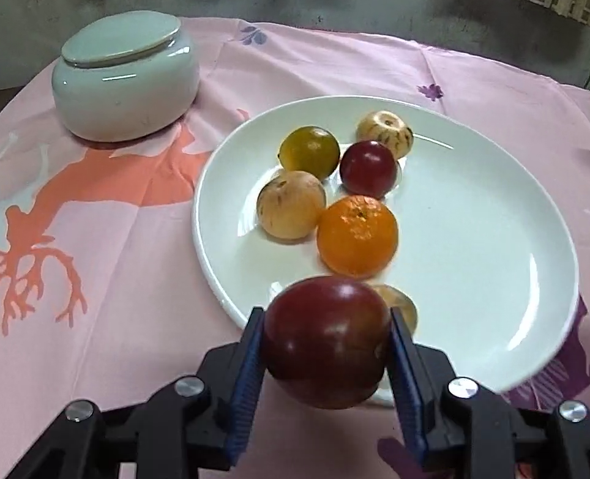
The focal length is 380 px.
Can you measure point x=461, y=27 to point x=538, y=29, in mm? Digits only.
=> 248
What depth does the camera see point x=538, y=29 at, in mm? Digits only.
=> 770
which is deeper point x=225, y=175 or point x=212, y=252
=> point x=225, y=175
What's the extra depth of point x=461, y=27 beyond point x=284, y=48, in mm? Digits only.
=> 414
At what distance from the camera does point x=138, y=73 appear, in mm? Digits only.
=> 251
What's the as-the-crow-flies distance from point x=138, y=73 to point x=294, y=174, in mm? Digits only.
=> 153
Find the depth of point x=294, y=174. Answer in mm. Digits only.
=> 221
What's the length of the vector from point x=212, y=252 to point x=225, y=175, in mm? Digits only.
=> 67
